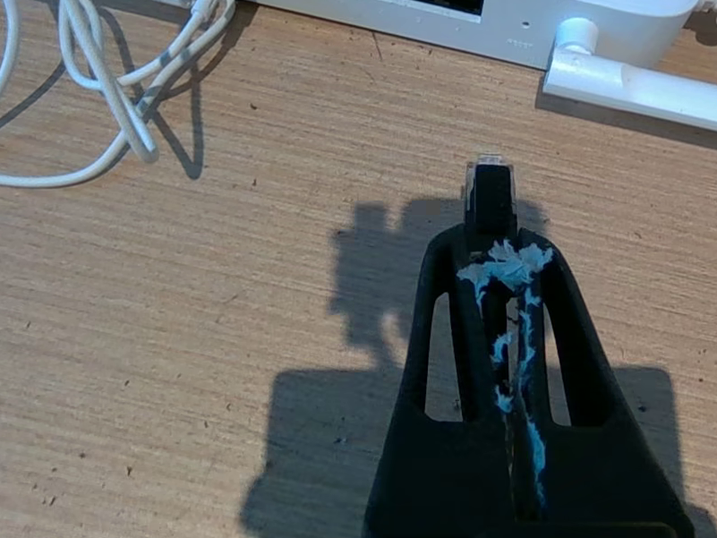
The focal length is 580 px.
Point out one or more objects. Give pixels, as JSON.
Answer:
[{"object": "ethernet cable", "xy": [490, 160]}]

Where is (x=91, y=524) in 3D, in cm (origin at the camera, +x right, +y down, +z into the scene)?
(-6.6, 6.4, 15.4)

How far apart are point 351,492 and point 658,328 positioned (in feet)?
0.325

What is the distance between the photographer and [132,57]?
0.683ft

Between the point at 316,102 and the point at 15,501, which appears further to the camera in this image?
the point at 316,102

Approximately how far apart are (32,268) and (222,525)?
0.304 ft

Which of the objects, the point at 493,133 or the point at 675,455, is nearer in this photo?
the point at 675,455

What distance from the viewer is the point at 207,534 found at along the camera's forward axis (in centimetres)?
15.1

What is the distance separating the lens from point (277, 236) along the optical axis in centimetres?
18.0

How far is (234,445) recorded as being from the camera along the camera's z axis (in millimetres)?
158

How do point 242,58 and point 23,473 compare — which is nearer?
point 23,473

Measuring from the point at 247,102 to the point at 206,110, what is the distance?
0.52 inches

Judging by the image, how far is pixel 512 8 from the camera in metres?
0.177

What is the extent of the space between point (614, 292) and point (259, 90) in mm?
132

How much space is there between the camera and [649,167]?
0.594ft

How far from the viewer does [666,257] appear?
169 mm

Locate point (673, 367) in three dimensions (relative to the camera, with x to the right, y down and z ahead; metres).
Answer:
(0.091, 0.029, 0.157)

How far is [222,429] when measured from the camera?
160mm
